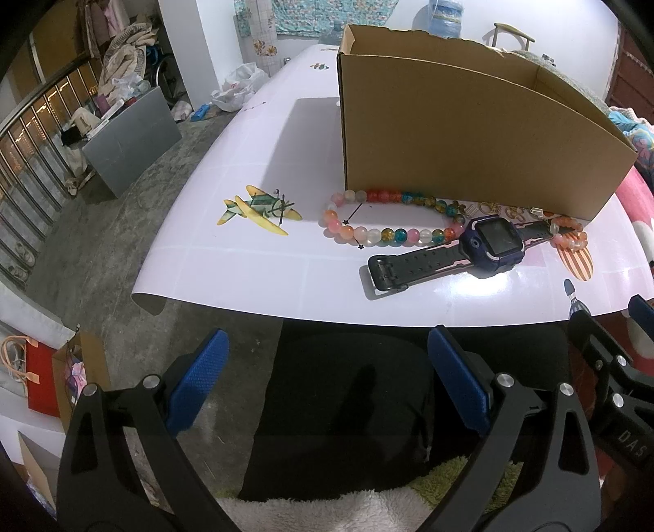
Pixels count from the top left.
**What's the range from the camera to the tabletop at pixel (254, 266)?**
approximately 16.8 cm

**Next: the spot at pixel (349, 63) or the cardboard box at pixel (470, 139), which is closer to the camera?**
the spot at pixel (349, 63)

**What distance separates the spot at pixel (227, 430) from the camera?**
approximately 49.5 cm

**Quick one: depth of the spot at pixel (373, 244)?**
approximately 17.1 cm

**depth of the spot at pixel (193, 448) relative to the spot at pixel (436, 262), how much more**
approximately 30.5 cm

